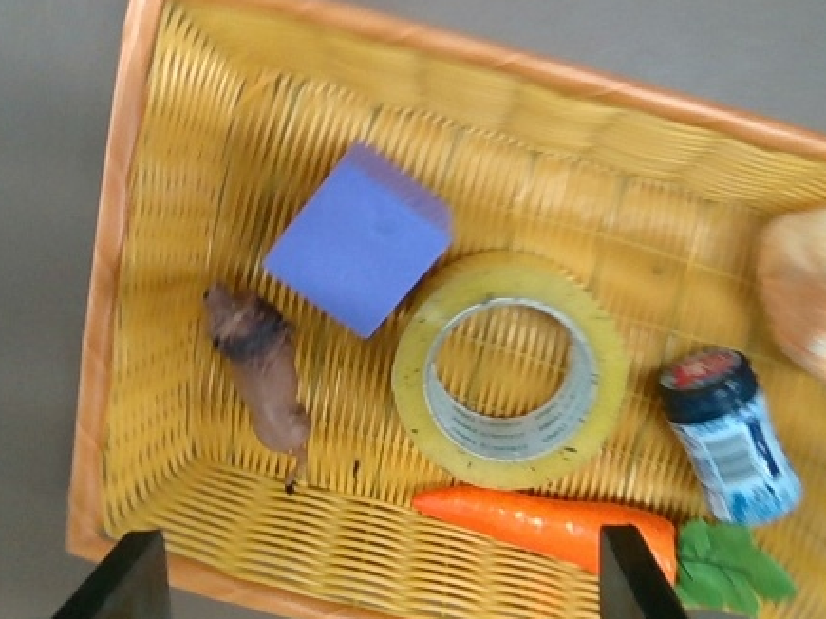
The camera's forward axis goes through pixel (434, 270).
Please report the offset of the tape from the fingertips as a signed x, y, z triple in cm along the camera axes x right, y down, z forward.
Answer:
(6.0, 2.9, 20.4)
